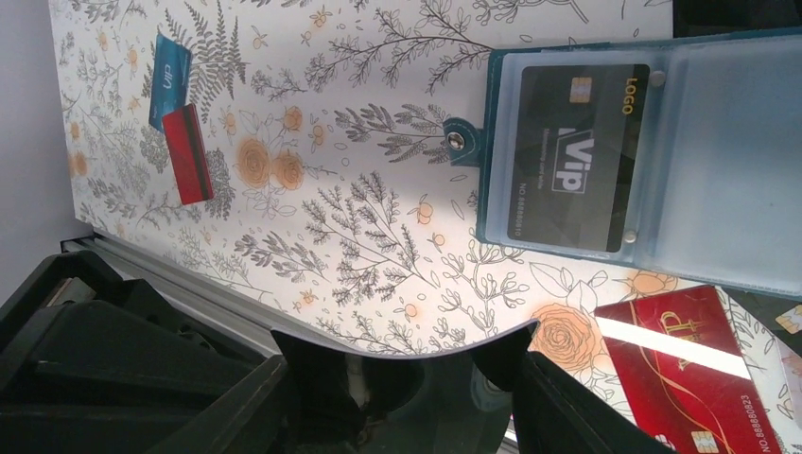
<question>Give the true size of the black VIP card along its longest axis. Report lengths in centimeters. Roughly is fine.</question>
<answer>8</answer>
<question>For my lab report, what is the width of the black VIP card, in centimeters? Roughly is fine.</question>
<answer>5</answer>
